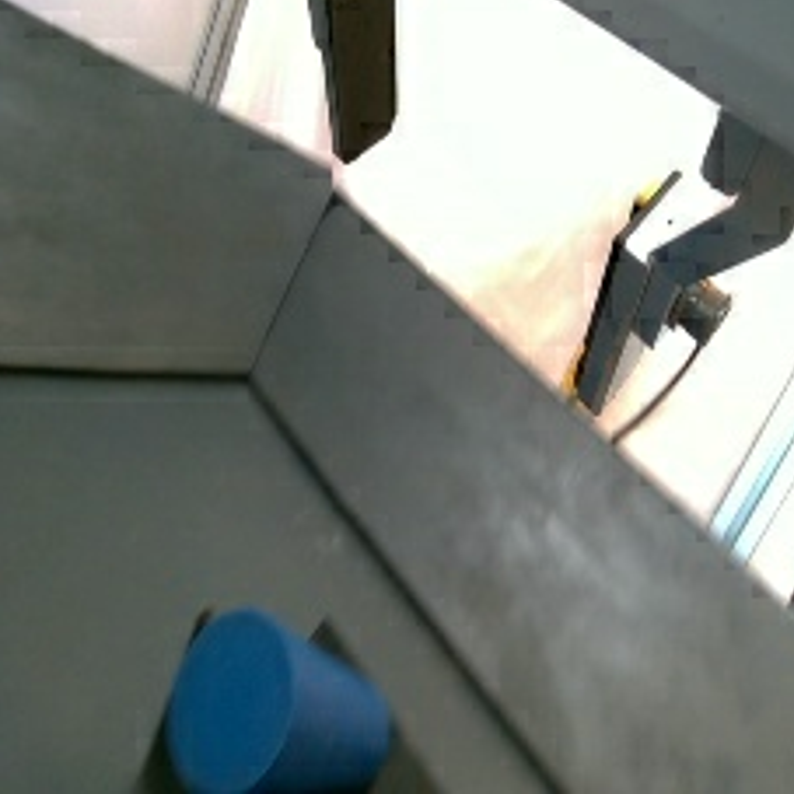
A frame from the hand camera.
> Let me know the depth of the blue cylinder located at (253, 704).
16.7 cm
